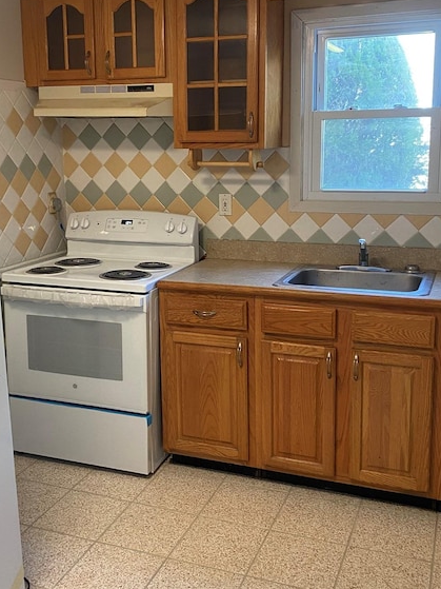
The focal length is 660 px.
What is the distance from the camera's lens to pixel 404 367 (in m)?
2.63

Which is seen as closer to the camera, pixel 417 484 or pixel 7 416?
pixel 7 416

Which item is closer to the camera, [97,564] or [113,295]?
[97,564]

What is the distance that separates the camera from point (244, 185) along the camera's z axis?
11.0 feet

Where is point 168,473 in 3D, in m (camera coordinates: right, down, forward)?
(-0.24, 0.82, 3.06)

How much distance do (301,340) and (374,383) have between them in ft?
1.09

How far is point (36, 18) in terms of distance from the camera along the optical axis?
3220 millimetres

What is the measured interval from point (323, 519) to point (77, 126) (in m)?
2.37

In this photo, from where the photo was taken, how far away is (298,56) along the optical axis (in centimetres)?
315

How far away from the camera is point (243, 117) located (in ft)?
9.84

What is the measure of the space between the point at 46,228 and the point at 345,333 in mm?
1794

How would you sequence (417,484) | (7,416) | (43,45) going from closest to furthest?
(7,416) < (417,484) < (43,45)

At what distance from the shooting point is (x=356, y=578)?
2338 millimetres

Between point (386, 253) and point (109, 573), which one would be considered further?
point (386, 253)

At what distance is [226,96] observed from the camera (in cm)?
301

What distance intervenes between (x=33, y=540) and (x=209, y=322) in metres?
1.11

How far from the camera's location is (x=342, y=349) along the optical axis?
2.71m

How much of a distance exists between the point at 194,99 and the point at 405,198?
1088 millimetres

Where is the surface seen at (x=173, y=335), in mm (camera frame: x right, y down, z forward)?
(-212, 182, 2968)

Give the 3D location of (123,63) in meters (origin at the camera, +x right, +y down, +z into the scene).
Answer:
(-0.47, -1.11, 3.15)

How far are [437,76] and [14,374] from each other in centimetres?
240

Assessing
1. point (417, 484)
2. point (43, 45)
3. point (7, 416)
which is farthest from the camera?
point (43, 45)

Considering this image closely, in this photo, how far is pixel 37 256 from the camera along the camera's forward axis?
3.53 m
